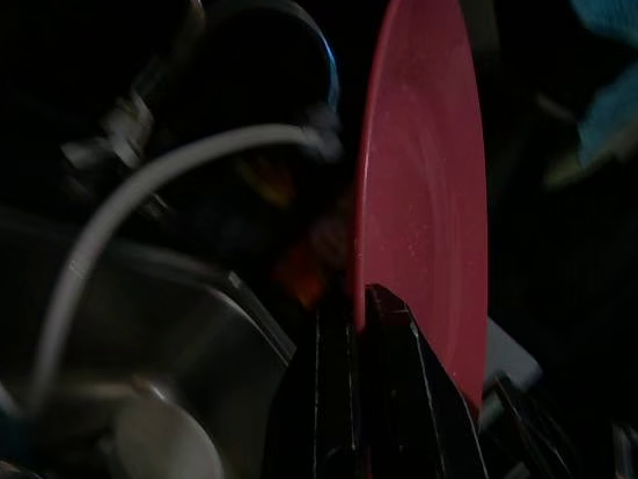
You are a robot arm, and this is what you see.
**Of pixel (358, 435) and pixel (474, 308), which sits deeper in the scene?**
That's pixel (474, 308).

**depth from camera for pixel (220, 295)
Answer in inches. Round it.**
Close to 25 in.

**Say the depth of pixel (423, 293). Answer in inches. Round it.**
8 in or so.

